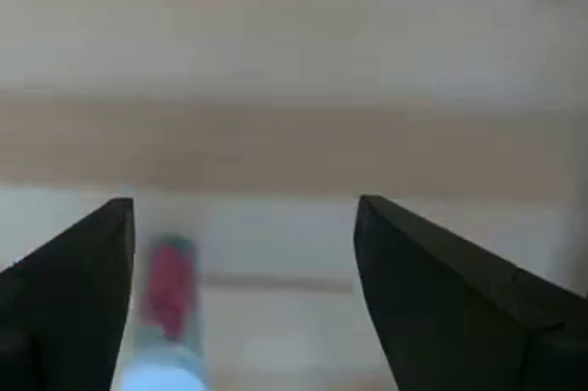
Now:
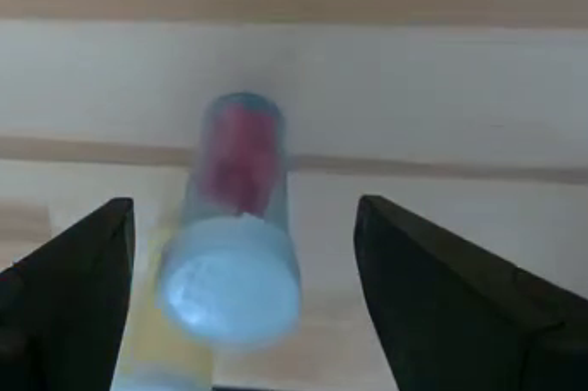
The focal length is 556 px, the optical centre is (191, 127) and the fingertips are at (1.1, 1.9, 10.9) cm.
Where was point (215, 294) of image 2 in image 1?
out of view
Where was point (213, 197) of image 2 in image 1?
[148, 322]
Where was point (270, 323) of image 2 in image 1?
out of view
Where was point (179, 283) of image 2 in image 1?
[127, 385]
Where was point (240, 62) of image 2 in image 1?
[169, 213]
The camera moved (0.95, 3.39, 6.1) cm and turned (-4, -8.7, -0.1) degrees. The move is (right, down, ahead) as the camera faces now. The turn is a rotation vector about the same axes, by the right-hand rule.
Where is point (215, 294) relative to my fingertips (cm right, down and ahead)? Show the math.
Same point in image 1: out of view, so can't triangulate
Estimated depth: about 9.7 cm
Right of the camera = (x - centre x) * depth / focal length = (215 - 191) * 9.7 / 556 = 0.4 cm
Down from the camera = (y - centre y) * depth / focal length = (294 - 127) * 9.7 / 556 = 2.9 cm
From the fingertips = (right, down, depth) - fingertips = (0.4, 2.9, 9.7) - (1.1, 1.9, 10.9) = (-0.7, 1.0, -1.2) cm
Would the fingertips close on that exact spot? yes
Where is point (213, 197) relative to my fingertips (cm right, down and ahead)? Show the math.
Same point in image 1: (148, 322)
Lens distortion: small
With the camera's turn undone = (148, 322) rotated by (4, 8.7, 0.1) degrees = (232, 279)
Disparity in y = 279 - 197 = 82 px
Pixels from centre = 279 - 127 = 152 px
Depth = (focal length * move down - pixels from centre * move ahead) / disparity = (556 * 3.39 - 152 * 6.1) / 82 = (1884.84 - 927.2) / 82 = 957.64 / 82 = 11.7 cm
Right of the camera = (x - centre x) * depth / focal length = (213 - 191) * 11.7 / 556 = 0.5 cm
Down from the camera = (y - centre y) * depth / focal length = (197 - 127) * 11.7 / 556 = 1.5 cm
From the fingertips = (right, down, depth) - fingertips = (0.5, 1.5, 11.7) - (1.1, 1.9, 10.9) = (-0.6, -0.4, 0.8) cm
Would the fingertips close on that exact spot? maybe
